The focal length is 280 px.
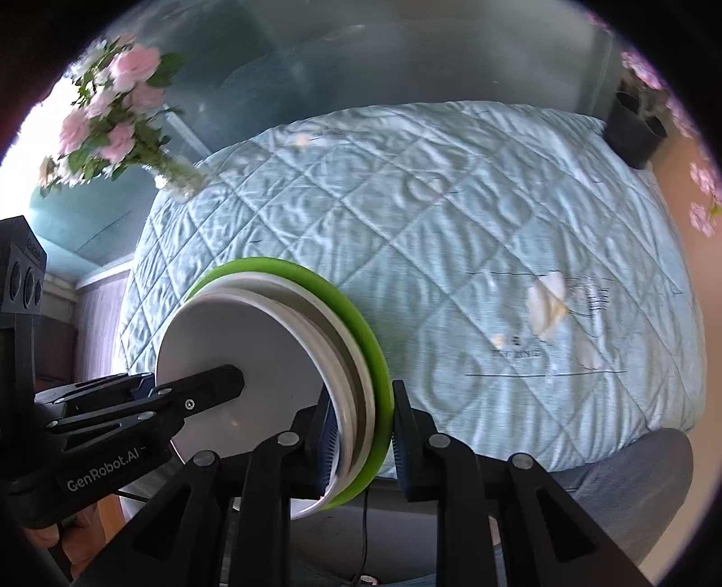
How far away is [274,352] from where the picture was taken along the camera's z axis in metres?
0.127

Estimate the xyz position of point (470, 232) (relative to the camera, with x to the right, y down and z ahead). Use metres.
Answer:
(0.136, -0.102, 0.324)

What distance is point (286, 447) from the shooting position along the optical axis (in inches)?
2.84

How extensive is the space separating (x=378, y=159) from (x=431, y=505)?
1.649ft

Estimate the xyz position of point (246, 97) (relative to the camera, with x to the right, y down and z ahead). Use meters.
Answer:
(-0.283, -0.522, 0.477)

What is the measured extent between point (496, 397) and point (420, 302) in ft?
0.459

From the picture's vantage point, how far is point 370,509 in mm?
292

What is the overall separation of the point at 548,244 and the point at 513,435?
0.239 metres

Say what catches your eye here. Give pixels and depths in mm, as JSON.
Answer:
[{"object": "vase", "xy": [180, 180], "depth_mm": 456}]

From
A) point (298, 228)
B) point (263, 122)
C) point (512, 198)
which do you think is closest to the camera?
point (512, 198)

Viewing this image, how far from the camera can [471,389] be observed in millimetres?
280

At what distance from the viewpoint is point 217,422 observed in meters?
0.134

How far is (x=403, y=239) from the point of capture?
1.125 ft

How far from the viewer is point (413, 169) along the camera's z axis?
14.52 inches

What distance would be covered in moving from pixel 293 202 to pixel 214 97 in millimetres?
436

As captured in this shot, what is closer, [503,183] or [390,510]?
[390,510]

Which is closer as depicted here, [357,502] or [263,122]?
[357,502]

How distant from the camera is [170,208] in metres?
0.509
